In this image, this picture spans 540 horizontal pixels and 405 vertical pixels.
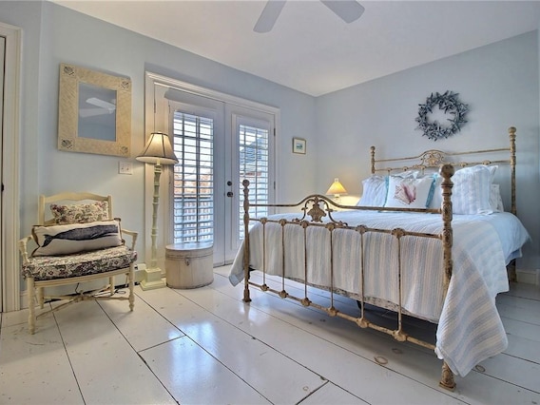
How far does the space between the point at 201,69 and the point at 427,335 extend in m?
3.35

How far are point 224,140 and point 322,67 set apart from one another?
1523mm

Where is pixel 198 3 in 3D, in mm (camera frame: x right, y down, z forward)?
(-584, -1630, 2353)

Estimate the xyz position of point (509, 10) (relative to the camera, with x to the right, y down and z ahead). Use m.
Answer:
(2.08, -1.66, 2.38)

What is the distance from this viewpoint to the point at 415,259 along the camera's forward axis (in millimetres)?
1372

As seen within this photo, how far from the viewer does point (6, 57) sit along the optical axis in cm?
219

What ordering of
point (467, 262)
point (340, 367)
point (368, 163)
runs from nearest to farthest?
1. point (467, 262)
2. point (340, 367)
3. point (368, 163)

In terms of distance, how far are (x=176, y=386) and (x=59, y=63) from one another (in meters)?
2.68

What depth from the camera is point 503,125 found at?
283cm

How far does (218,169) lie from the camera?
11.2 feet

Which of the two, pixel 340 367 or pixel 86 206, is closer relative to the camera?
pixel 340 367

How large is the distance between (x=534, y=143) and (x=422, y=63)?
4.94ft

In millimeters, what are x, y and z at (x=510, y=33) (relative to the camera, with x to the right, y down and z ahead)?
(2373, -1666, 2711)

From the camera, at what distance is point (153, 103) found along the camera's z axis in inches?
117

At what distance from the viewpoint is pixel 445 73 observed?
323 centimetres

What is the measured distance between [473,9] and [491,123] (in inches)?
45.2

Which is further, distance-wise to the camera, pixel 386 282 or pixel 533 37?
pixel 533 37

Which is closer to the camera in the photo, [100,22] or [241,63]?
[100,22]

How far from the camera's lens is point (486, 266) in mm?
1371

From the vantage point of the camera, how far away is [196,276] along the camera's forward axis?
8.85ft

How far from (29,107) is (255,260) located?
2110 millimetres

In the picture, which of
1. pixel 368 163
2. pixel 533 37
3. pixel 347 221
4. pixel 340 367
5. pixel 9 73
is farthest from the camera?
pixel 368 163

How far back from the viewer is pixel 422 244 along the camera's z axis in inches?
53.4
